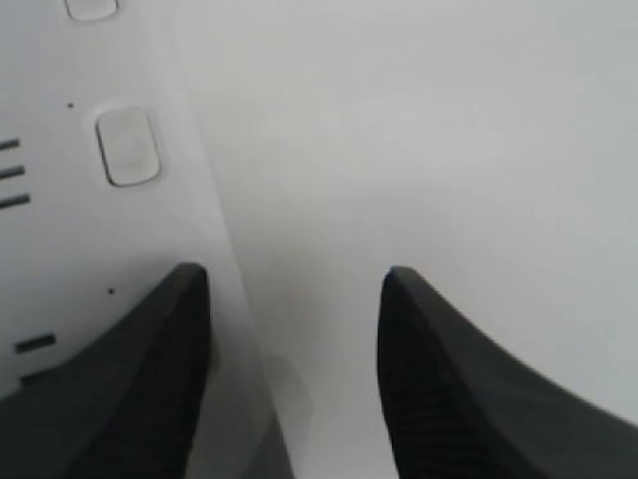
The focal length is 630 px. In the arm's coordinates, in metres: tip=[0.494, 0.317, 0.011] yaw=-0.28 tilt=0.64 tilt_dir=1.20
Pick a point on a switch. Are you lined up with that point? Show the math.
Switch: pixel (125, 131)
Spot straight below the gripper: (278, 348)
Gap right in the picture ≈ -0.037 m
Gap up in the picture ≈ 0.045 m
Picture right, in the arm's axes = (cos(yaw), sin(yaw)) = (cos(-0.28), sin(-0.28)) = (0.961, -0.276)
Picture up, in the arm's axes = (-sin(yaw), cos(yaw)) = (0.276, 0.961)
Move = gap right · picture right + gap up · picture up = -0.037 · (0.961, -0.276) + 0.045 · (0.276, 0.961) = (-0.023, 0.053) m
Goal = tip + move = (0.494, 0.317) + (-0.023, 0.053) = (0.471, 0.370) m
Length of the move = √((-0.023)² + 0.053²) = 0.058 m
Lined up (within 0.02 m)? 0.058 ≥ 0.02, so no
